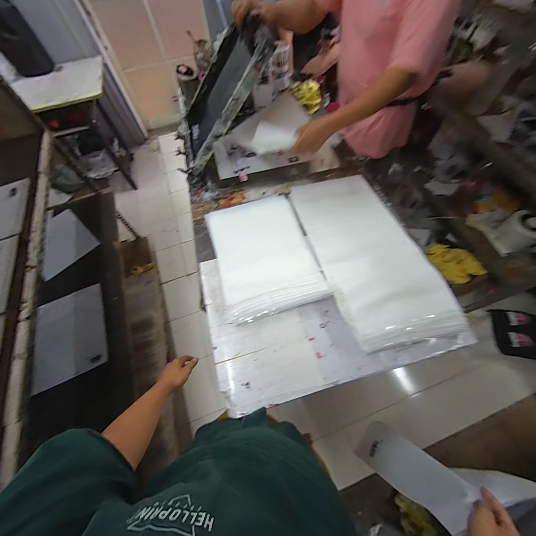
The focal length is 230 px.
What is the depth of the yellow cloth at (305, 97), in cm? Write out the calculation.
Opposite edges: (294, 82), (318, 110)
Actual span ≈ 18.9 cm
Apparent span = √((318 − 294)² + (110 − 82)²) = 37 px
Distance = focal length × actual span ÷ apparent span = 230 × 18.9 ÷ 37 = 117.5 cm
